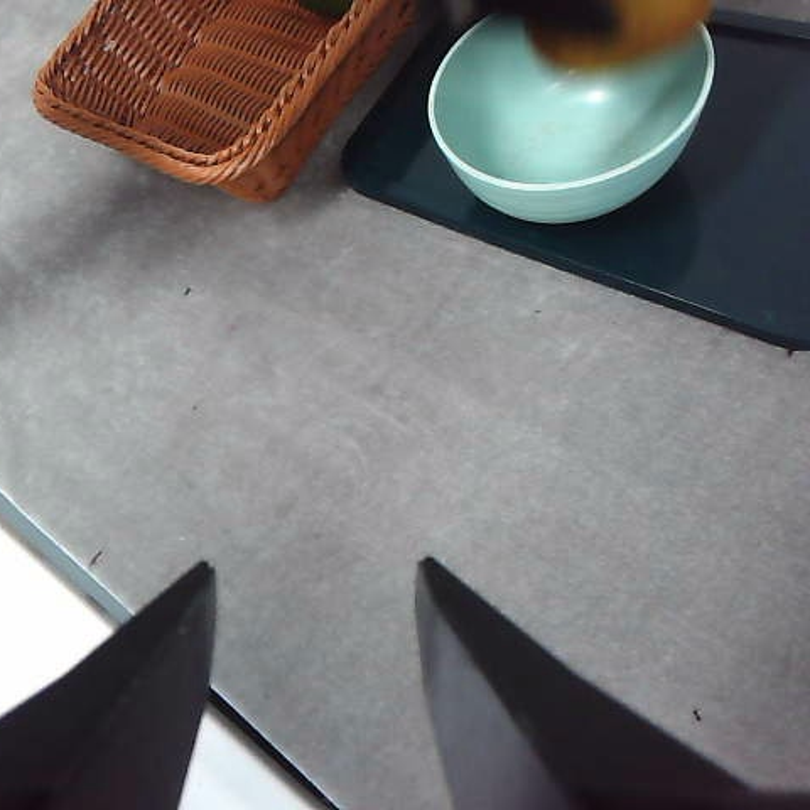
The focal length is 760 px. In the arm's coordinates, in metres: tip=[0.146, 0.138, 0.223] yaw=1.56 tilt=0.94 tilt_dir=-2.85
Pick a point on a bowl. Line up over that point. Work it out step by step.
Bowl: at (569, 127)
Where the gripper would land: (516, 729)
Error right in the picture ≈ 0.063 m
Error up in the picture ≈ 0.281 m
Picture right, in the arm's axes = (cos(yaw), sin(yaw)) = (cos(1.56), sin(1.56)) = (0.011, 1.000)
Picture up, in the arm's axes = (-sin(yaw), cos(yaw)) = (-1.000, 0.011)
Move = error right × picture right + error up × picture up = 0.063 × (0.011, 1.000) + 0.281 × (-1.000, 0.011) = (-0.280, 0.066) m
Goal = tip + move = (0.146, 0.138) + (-0.280, 0.066) = (-0.134, 0.204) m
Distance to move = √((-0.280)² + 0.066²) = 0.288 m
Lined up before the move (within 0.02 m)? 0.288 ≥ 0.02, so no
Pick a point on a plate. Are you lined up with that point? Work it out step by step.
Plate: at (755, 220)
Where the gripper would land: (516, 729)
Error right in the picture ≈ 0.130 m
Error up in the picture ≈ 0.204 m
Picture right, in the arm's axes = (cos(yaw), sin(yaw)) = (cos(1.56), sin(1.56)) = (0.011, 1.000)
Picture up, in the arm's axes = (-sin(yaw), cos(yaw)) = (-1.000, 0.011)
Move = error right × picture right + error up × picture up = 0.130 × (0.011, 1.000) + 0.204 × (-1.000, 0.011) = (-0.203, 0.132) m
Goal = tip + move = (0.146, 0.138) + (-0.203, 0.132) = (-0.057, 0.270) m
Distance to move = √((-0.203)² + 0.132²) = 0.242 m
Lined up (within 0.02 m)? 0.242 ≥ 0.02, so no
